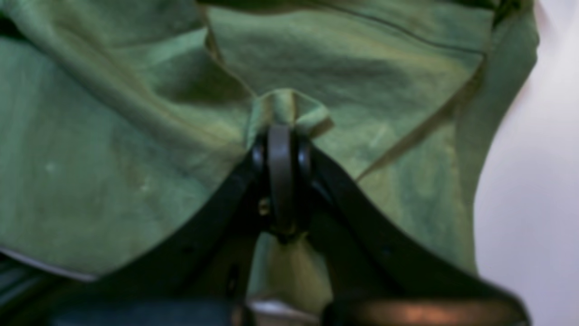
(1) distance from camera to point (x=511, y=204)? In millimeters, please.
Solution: ~121 mm
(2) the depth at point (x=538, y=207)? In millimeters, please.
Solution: ~121 mm
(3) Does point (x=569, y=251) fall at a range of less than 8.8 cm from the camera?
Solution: nope
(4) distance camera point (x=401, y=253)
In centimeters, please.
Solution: ~5.6 cm
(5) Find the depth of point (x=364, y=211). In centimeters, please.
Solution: ~7.0 cm
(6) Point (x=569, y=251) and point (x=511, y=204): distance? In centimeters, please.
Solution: ~3.8 cm
